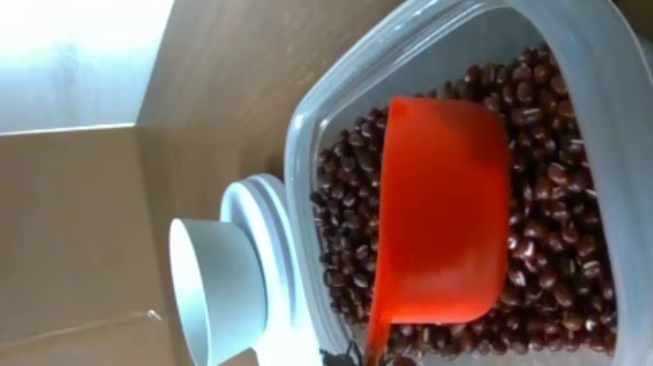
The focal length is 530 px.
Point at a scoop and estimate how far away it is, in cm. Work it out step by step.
Pixel: (446, 153)
Endpoints: (379, 230), (503, 242)
Size in pixels = sqrt((503 - 379)**2 + (242 - 230)**2) = 125 px
Actual size ~ 3.0 cm
Depth = focal length * actual size / size in pixels = 530 * 3.0 / 125 = 12.7 cm
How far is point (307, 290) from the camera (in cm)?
22.3
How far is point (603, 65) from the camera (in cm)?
9.7
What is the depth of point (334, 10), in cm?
33.0
